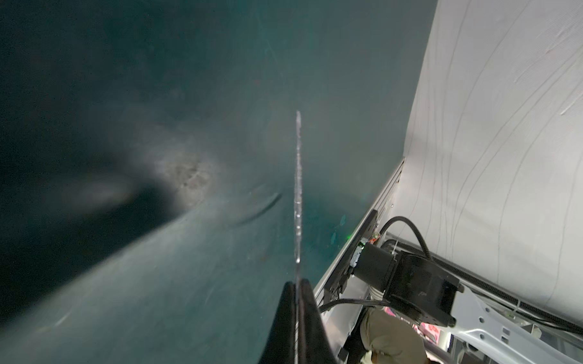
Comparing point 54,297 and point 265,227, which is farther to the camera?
point 265,227

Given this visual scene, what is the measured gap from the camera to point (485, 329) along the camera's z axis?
0.299 meters

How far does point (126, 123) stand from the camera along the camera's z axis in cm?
7.3

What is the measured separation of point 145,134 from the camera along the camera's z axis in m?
0.079

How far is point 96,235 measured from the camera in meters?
0.077

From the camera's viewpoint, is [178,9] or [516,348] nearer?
[178,9]

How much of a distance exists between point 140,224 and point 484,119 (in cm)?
57.7

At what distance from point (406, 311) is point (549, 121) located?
402 mm

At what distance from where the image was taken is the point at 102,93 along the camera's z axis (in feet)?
0.215

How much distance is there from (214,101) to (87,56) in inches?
1.65

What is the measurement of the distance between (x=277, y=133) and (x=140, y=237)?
85 mm

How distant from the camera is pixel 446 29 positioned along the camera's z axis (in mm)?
396

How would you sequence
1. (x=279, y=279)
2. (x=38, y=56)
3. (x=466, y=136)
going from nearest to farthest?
(x=38, y=56), (x=279, y=279), (x=466, y=136)

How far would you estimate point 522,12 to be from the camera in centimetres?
33.2

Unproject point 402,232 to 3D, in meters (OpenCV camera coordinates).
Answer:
(0.348, 0.146, 0.675)

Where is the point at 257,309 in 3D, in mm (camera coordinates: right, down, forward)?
(-29, 100, 187)

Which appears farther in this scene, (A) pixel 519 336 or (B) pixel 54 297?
(A) pixel 519 336

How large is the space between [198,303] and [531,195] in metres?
0.627

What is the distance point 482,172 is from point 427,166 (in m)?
0.105

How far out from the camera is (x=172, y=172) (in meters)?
0.091

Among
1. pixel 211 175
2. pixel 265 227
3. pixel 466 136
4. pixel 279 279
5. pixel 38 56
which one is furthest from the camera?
pixel 466 136

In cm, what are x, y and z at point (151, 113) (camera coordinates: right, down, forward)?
(-5.0, -2.3, 7.8)

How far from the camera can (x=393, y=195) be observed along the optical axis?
604 millimetres
